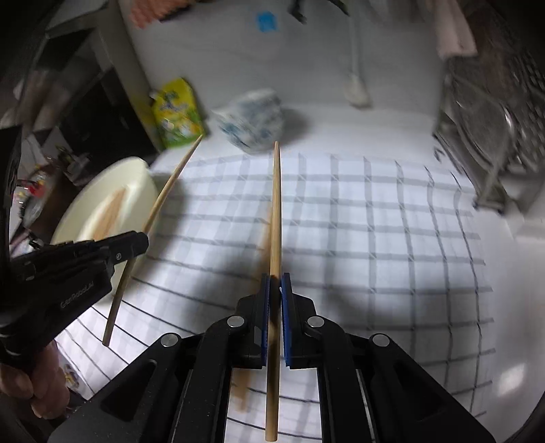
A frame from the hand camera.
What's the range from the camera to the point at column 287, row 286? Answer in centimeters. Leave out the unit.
10.6
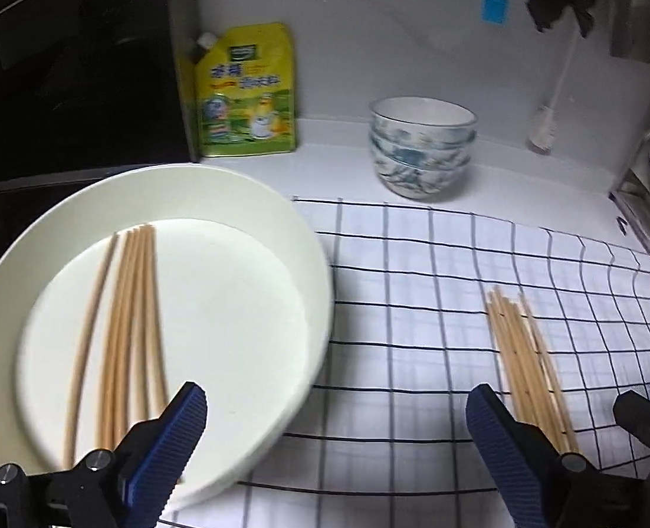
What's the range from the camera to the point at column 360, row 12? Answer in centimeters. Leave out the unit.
36.2
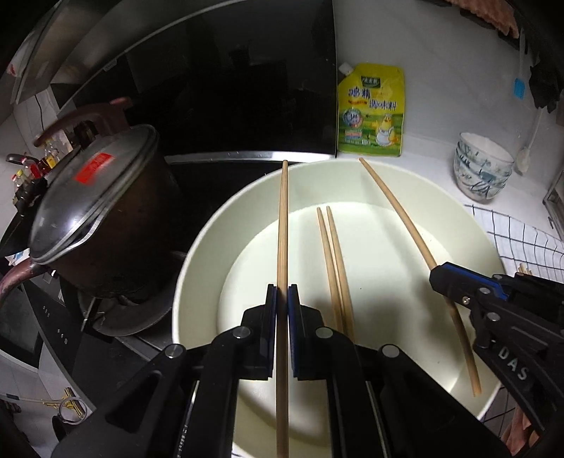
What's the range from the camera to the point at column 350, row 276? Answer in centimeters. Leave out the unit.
20.1
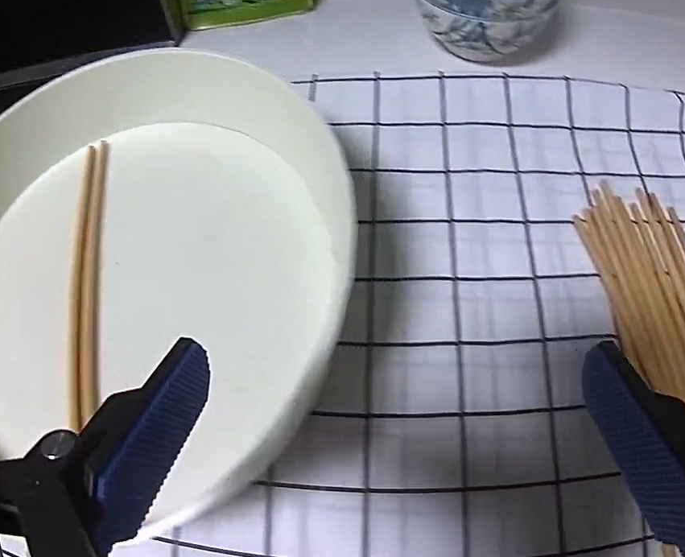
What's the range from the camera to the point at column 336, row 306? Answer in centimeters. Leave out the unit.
18.7
